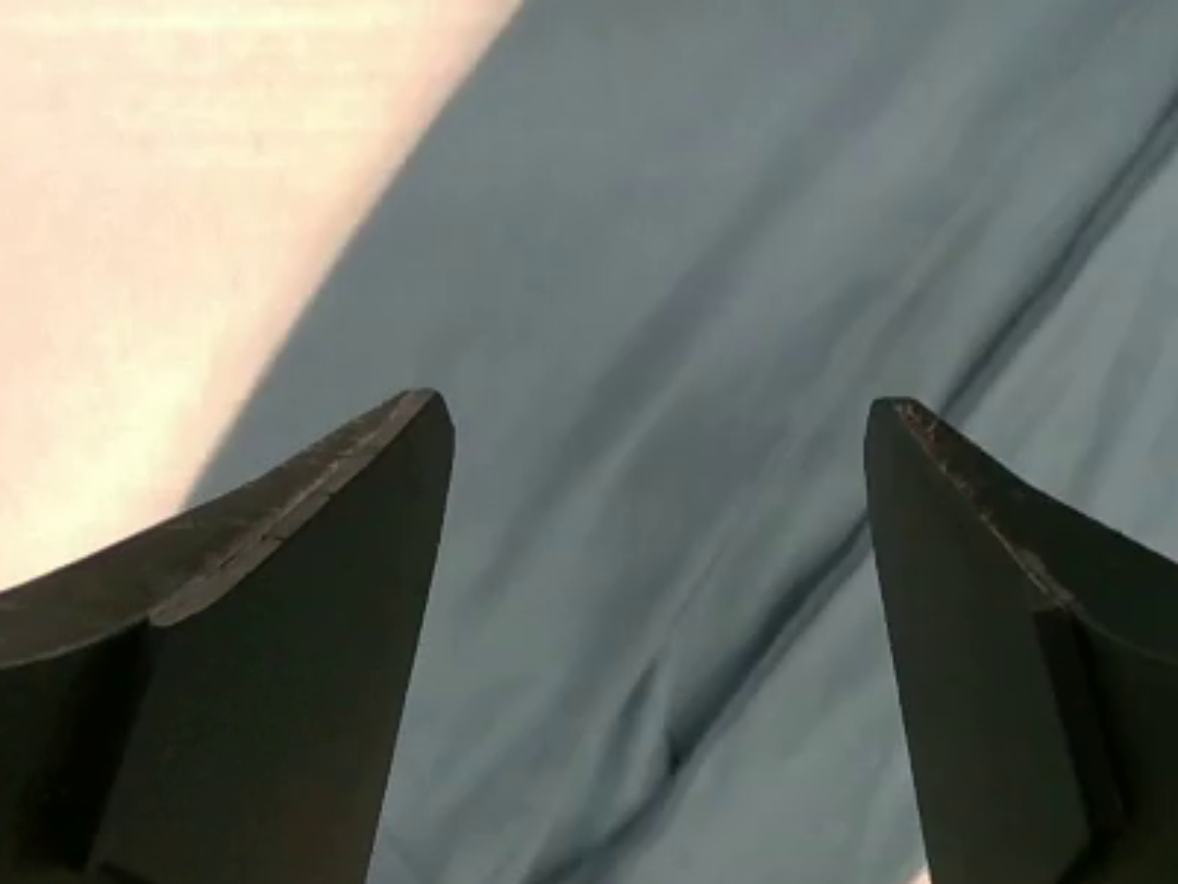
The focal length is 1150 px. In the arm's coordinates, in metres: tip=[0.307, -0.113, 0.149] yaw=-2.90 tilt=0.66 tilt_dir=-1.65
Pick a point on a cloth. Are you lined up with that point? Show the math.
Cloth: at (1067, 19)
Going straight down, the gripper lands at: (546, 215)
Gap right in the picture ≈ 0.131 m
Gap up in the picture ≈ 0.045 m
Picture right, in the arm's axes = (cos(yaw), sin(yaw)) = (cos(-2.90), sin(-2.90)) = (-0.971, -0.239)
Picture up, in the arm's axes = (-sin(yaw), cos(yaw)) = (0.239, -0.971)
Move = gap right × picture right + gap up × picture up = 0.131 × (-0.971, -0.239) + 0.045 × (0.239, -0.971) = (-0.116, -0.075) m
Goal = tip + move = (0.307, -0.113) + (-0.116, -0.075) = (0.191, -0.188) m
Distance to move = √((-0.116)² + (-0.075)²) = 0.138 m
Lined up (within 0.02 m)? 0.138 ≥ 0.02, so no
